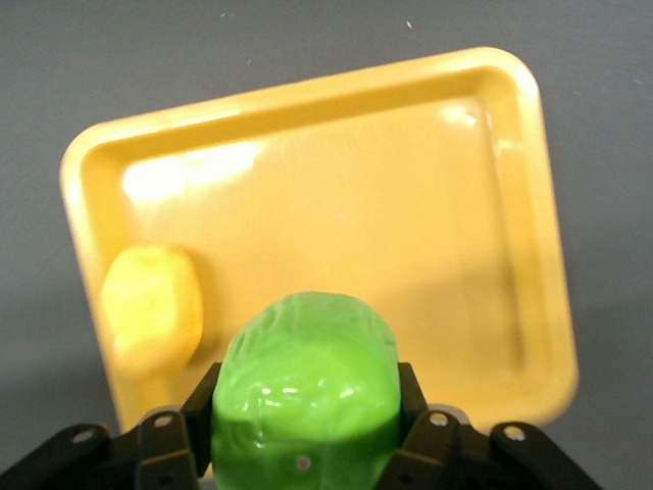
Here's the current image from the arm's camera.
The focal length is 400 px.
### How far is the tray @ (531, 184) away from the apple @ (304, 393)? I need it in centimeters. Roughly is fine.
23 centimeters

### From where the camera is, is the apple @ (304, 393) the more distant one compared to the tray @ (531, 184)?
no

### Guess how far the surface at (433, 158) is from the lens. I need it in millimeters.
300 millimeters

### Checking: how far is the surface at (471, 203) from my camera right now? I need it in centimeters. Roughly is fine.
30 centimeters

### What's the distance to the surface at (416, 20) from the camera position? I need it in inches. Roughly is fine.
12 inches

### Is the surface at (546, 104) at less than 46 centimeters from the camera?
yes

